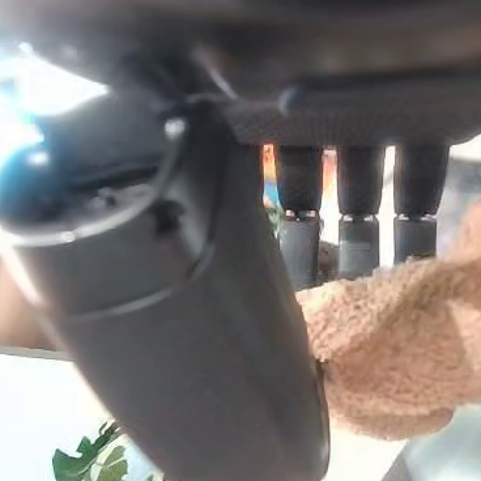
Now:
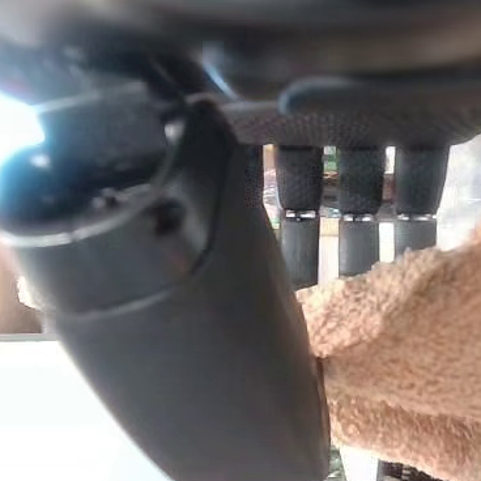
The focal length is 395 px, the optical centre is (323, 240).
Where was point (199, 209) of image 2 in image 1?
on the gripper
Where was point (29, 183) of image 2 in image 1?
on the gripper
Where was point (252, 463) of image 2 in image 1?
on the gripper
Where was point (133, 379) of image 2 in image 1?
on the gripper
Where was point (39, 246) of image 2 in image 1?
on the gripper
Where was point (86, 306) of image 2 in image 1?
on the gripper
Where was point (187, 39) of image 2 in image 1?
on the gripper
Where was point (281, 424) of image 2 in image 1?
on the gripper
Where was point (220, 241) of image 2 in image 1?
on the gripper
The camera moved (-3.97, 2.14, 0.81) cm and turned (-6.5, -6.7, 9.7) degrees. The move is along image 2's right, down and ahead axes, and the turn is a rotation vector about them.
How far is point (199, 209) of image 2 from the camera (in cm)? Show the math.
Match in image 1: it moves with the camera, so can't triangulate
Estimated depth ≈ 5.3 cm
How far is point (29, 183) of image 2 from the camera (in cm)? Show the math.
Match in image 1: it moves with the camera, so can't triangulate
Estimated depth ≈ 4.8 cm
